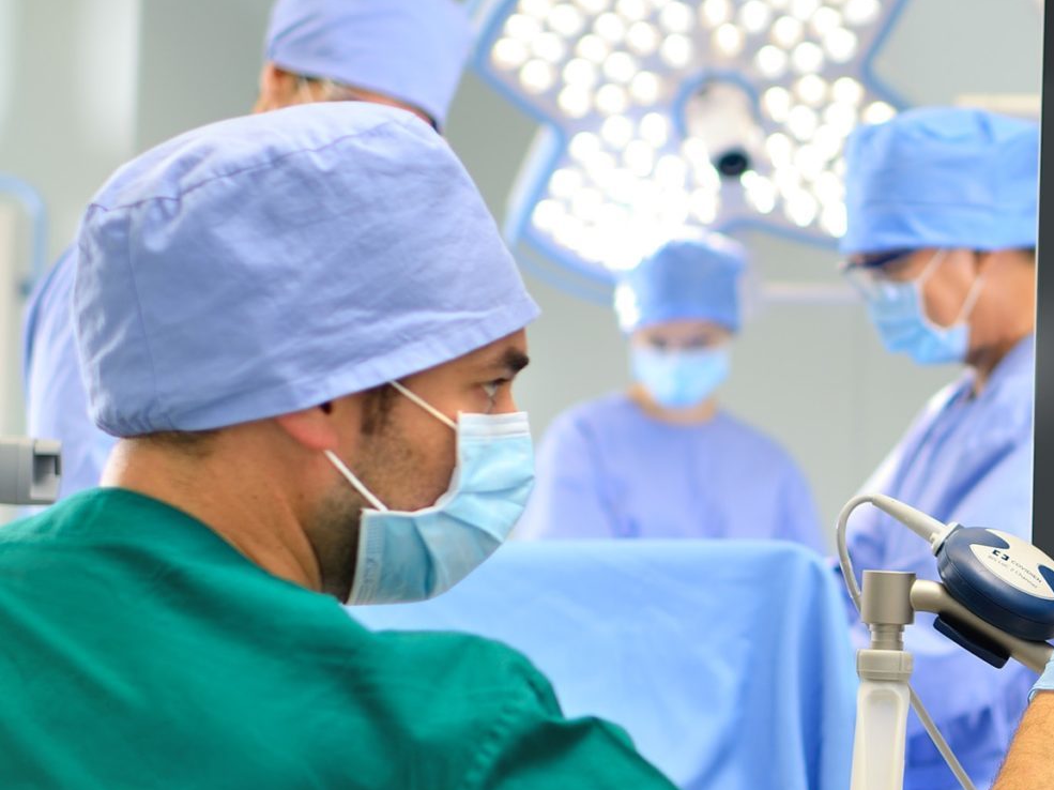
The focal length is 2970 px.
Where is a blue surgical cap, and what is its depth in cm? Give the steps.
Location: (281, 269)
Endpoints: (77, 320), (490, 217)
Span in pixels = √((490 - 77)² + (320 - 217)²) = 426 px
Physical span ≈ 22.5 cm
Distance = focal length · physical span / span in pixels = 2970 · 22.5 / 426 = 156.9 cm
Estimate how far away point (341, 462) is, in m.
1.601
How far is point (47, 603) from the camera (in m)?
1.477
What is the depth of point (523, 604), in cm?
242.5
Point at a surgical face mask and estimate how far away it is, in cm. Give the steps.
Location: (452, 516)
Endpoints: (351, 604), (529, 419)
Span in pixels = √((529 - 351)² + (604 - 419)²) = 257 px
Physical span ≈ 14.4 cm
Distance = focal length · physical span / span in pixels = 2970 · 14.4 / 257 = 166.4 cm
